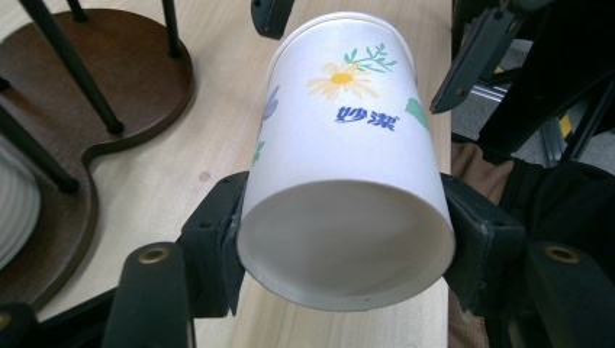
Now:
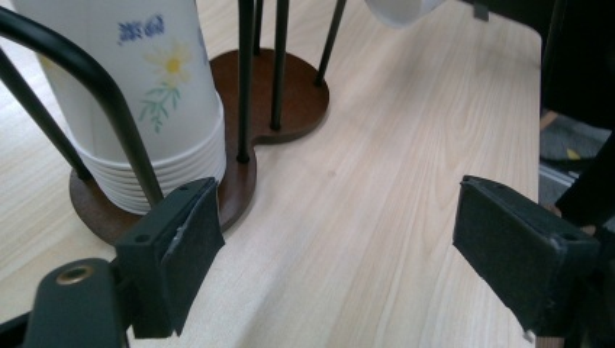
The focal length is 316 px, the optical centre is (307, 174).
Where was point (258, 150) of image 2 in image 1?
[101, 162]
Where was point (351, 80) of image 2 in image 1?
[227, 39]
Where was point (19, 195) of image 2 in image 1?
out of view
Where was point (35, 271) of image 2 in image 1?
out of view
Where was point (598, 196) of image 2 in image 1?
[513, 123]
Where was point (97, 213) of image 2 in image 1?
out of view
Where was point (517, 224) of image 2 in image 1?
on the gripper
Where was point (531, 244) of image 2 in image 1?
on the gripper
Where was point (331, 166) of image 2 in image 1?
[204, 164]
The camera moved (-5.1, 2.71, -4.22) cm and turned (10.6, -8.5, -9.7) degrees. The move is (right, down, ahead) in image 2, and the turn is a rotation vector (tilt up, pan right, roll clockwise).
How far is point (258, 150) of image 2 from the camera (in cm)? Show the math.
Same point in image 1: (101, 162)
Lens distortion: small
Without the rotation = (101, 162) rotated by (-10.6, 8.5, 9.7) degrees = (162, 191)
Disparity in x = 162 - 258 = -96 px
Pixels from centre = 162 - 307 = -145 px
Depth = (focal length * move right - pixels from centre * move ahead) / disparity = (316 * (-5.1) - (-145) * (-4.22)) / (-96) = (-1611.6 - 611.9) / (-96) = -2223.5 / (-96) = 23.2 cm
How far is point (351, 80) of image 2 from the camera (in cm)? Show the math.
Same point in image 1: (227, 39)
Lens distortion: small
Without the rotation = (227, 39) rotated by (-10.6, 8.5, 9.7) degrees = (296, 99)
Disparity in x = 296 - 351 = -55 px
Pixels from centre = 296 - 307 = -11 px
Depth = (focal length * move right - pixels from centre * move ahead) / disparity = (316 * (-5.1) - (-11) * (-4.22)) / (-55) = (-1611.6 - 46.42) / (-55) = -1658.02 / (-55) = 30.1 cm
